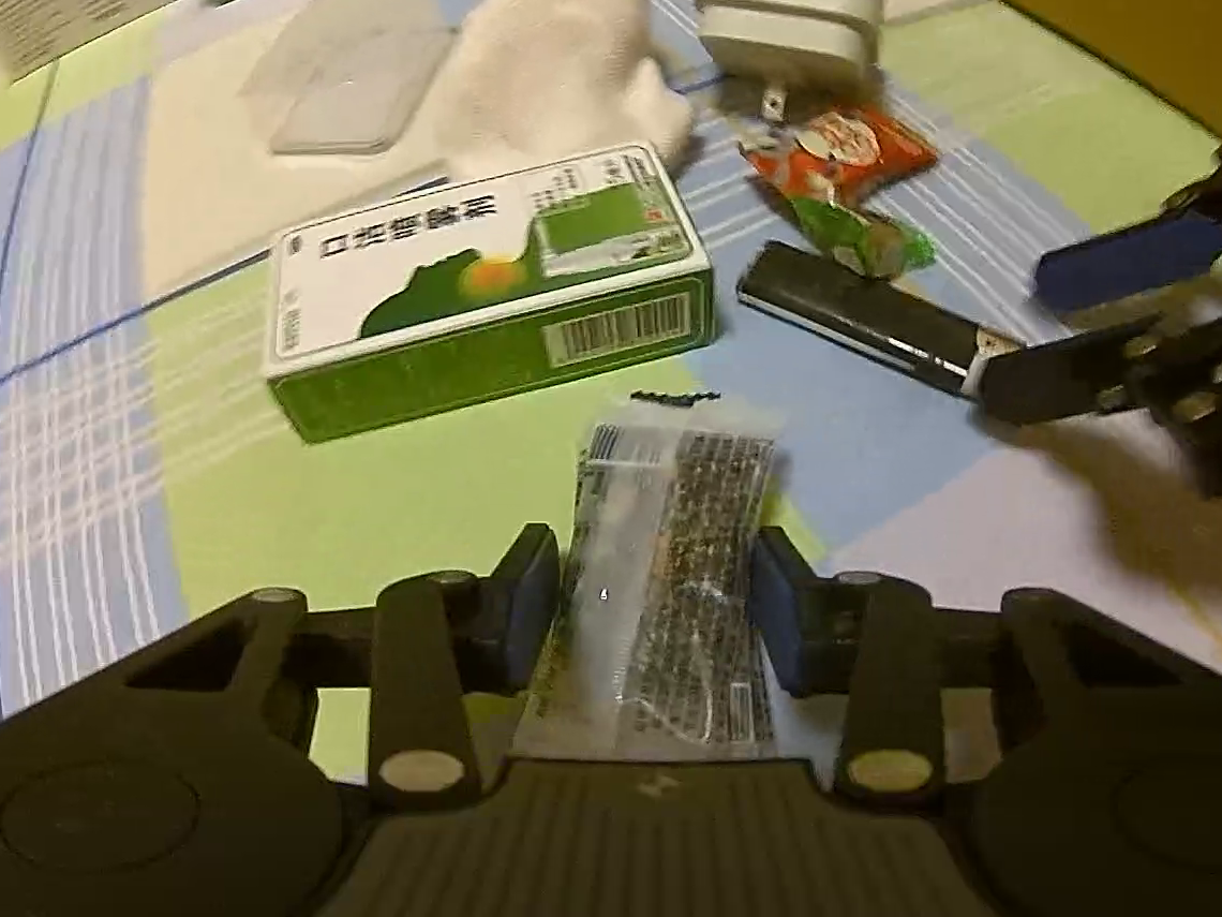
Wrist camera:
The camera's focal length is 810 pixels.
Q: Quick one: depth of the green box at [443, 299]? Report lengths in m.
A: about 0.192 meters
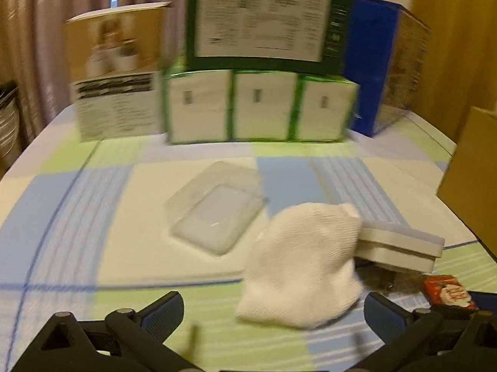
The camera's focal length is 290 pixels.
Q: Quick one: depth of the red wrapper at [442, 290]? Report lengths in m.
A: about 0.199 meters
